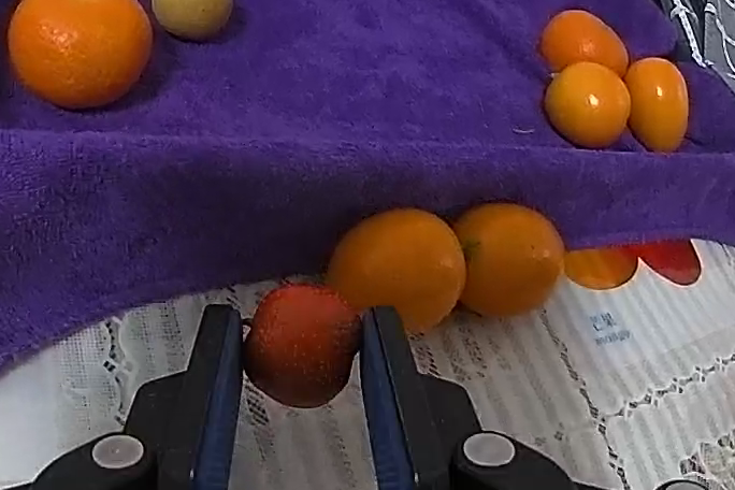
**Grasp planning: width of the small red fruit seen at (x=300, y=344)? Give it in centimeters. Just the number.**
1.9

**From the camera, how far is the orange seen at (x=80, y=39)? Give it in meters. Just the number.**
0.163

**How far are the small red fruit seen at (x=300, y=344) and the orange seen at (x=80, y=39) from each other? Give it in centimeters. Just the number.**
9.9

